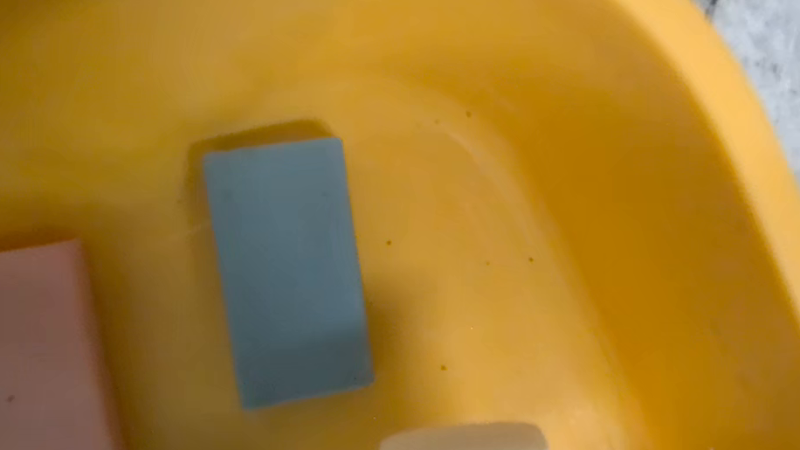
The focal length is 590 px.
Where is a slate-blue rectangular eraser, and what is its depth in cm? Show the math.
Location: (277, 189)
Opposite edges: (270, 145), (309, 397)
Span in pixels = sqrt((309 - 270)^2 + (397 - 145)^2) = 255 px
Physical span: about 4.2 cm
Distance = focal length * physical span / span in pixels = 590 * 4.2 / 255 = 9.7 cm
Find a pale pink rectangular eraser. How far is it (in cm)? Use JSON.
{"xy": [3, 308], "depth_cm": 9.5}
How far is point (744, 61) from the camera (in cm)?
12.1
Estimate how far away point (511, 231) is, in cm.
11.5
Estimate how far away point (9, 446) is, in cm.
9.7
